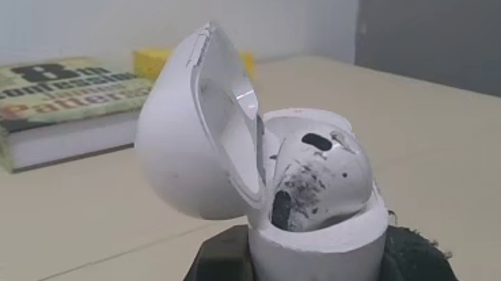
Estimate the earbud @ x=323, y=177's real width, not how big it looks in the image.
Approximately 1.4 centimeters.
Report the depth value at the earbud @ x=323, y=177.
About 7.4 centimeters from the camera.
